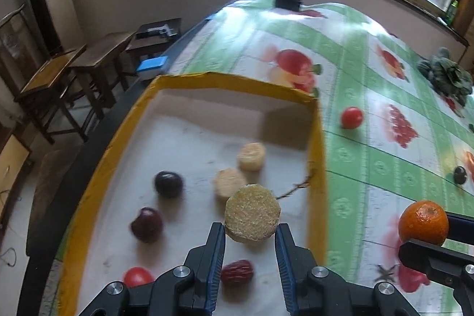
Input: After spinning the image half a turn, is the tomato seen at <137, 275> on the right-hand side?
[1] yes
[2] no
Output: 1
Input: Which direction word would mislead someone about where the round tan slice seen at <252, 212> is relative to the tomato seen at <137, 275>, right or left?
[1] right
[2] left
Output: 2
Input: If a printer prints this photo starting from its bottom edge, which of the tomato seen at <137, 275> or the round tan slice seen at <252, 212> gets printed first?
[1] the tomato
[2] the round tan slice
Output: 1
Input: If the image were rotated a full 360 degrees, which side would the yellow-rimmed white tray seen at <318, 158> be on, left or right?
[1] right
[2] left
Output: 1
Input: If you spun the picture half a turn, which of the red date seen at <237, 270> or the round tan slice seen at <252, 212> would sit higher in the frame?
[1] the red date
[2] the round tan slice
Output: 1
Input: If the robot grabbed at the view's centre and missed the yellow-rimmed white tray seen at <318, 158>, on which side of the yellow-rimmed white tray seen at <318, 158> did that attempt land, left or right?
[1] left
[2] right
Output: 1
